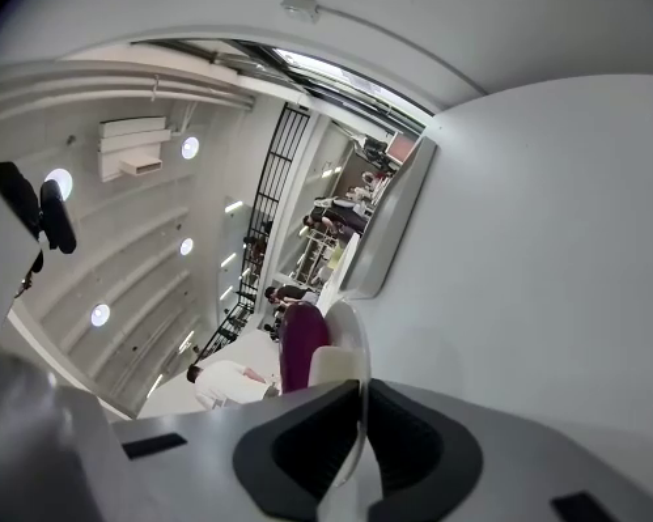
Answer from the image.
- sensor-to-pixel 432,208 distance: 0.26 metres
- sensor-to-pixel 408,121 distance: 2.08 metres
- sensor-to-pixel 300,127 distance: 4.57 metres
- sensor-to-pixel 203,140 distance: 4.46 metres
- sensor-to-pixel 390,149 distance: 2.92 metres
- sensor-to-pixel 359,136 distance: 3.62 metres
